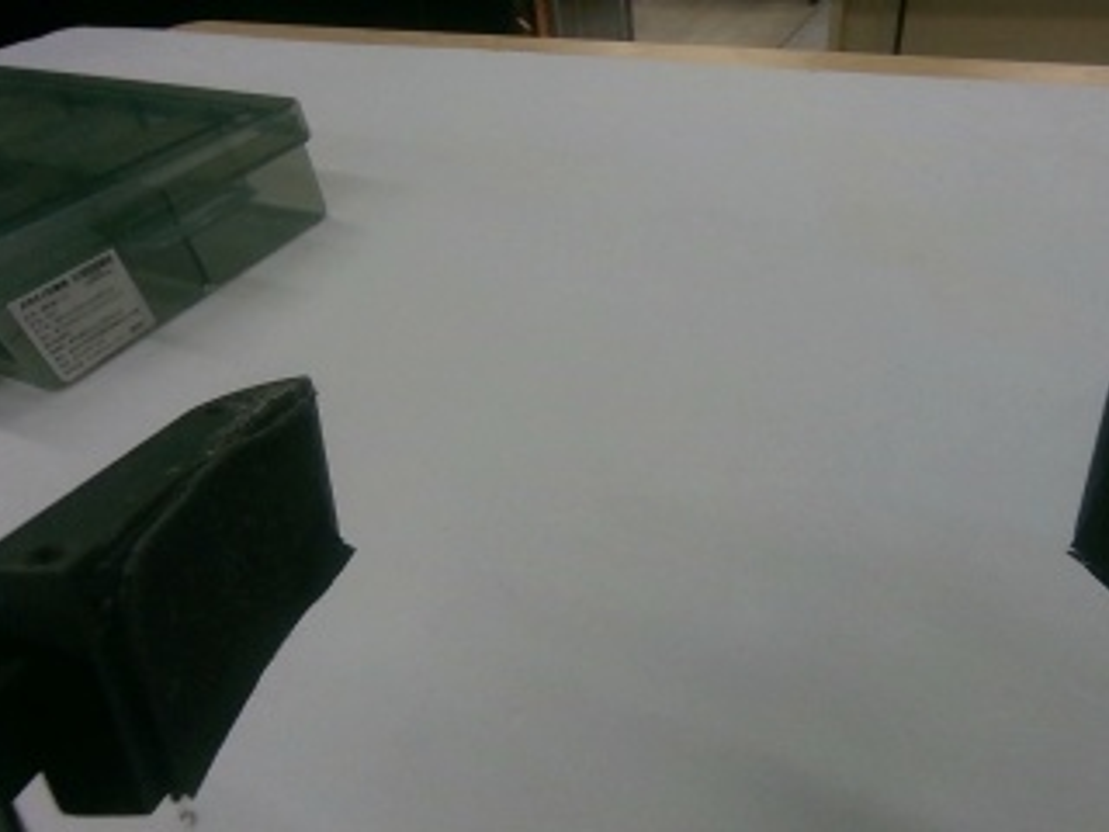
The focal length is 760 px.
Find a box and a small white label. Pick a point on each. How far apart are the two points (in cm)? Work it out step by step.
Box: at (112, 188), depth ≈ 23.3 cm
Small white label: at (81, 317), depth ≈ 23.2 cm
Gap in the image plane ≈ 4.1 cm
Depth gap = 23.3 − 23.2 = 0.1 cm
Total distance = √(gap in the image plane² + depth gap²) = √(4.1² + 0.1²) = 4.1 cm
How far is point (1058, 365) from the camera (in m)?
0.21
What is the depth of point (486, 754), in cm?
13.9
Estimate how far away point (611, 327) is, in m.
0.24
